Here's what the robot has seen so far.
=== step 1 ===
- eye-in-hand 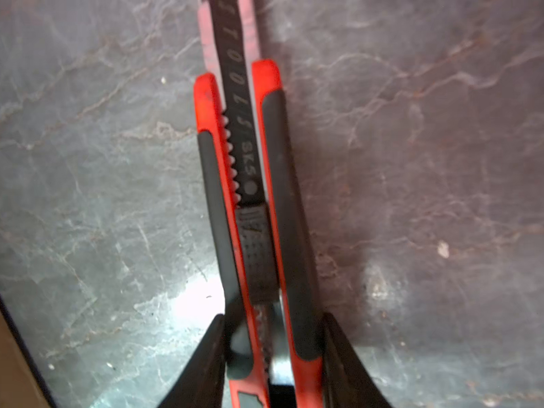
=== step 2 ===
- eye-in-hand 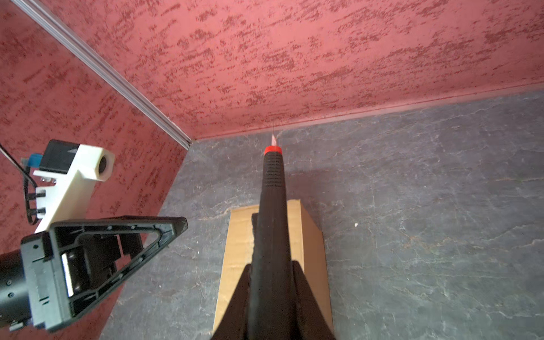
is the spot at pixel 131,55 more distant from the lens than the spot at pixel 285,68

yes

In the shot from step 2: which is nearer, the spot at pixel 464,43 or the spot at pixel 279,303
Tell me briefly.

Should be the spot at pixel 279,303.

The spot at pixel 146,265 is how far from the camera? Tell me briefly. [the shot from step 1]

It's roughly 10.6cm from the lens.

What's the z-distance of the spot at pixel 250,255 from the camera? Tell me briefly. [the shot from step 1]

The camera is 7.9cm from the spot at pixel 250,255.

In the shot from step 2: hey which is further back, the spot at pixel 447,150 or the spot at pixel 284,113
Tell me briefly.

the spot at pixel 284,113

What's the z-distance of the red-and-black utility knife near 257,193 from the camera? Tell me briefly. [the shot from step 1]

I'd say 7.9cm.

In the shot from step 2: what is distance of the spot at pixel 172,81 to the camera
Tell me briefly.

60.9cm or so.

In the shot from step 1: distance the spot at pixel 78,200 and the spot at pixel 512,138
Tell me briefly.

17.1cm

